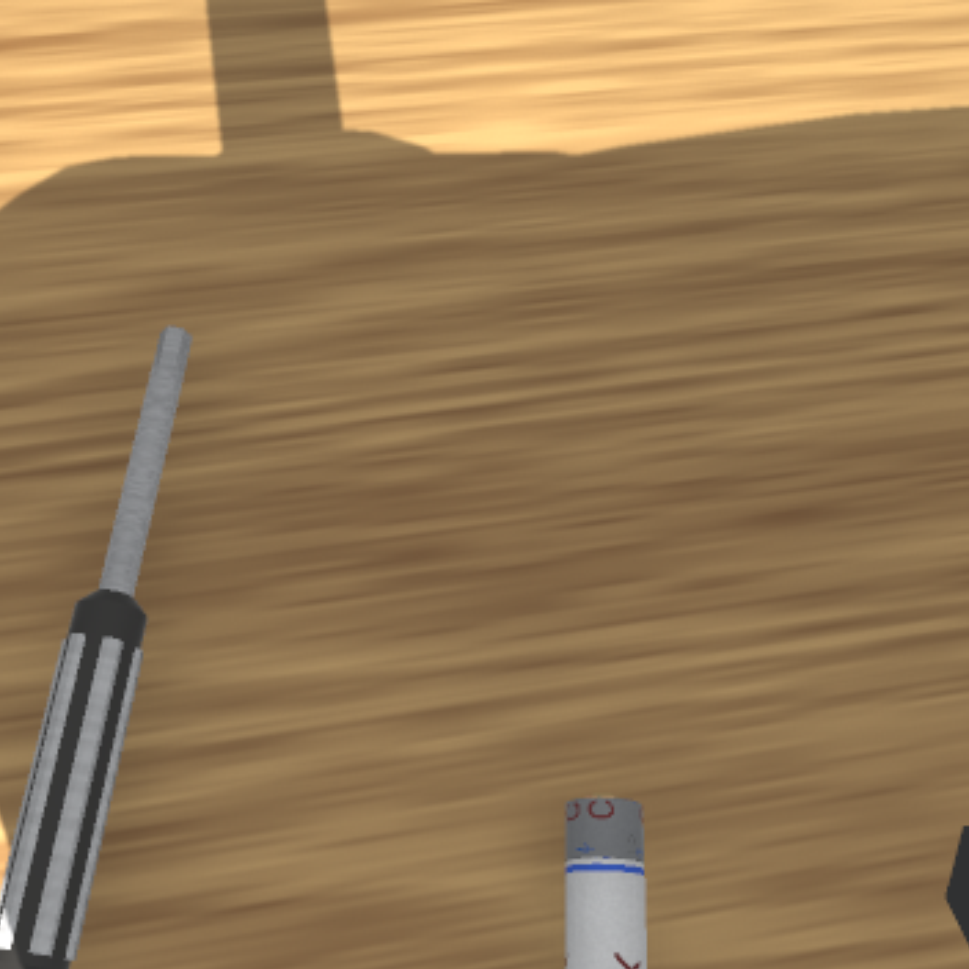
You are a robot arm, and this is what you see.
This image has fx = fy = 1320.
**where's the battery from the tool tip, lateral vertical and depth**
Shift 1.5 in to the right, 3.9 in down and 4.0 in forward.

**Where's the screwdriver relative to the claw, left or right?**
From what I can see, left.

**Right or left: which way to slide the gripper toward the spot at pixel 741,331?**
right

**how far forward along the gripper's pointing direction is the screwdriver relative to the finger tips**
Looks like 4.8 in.

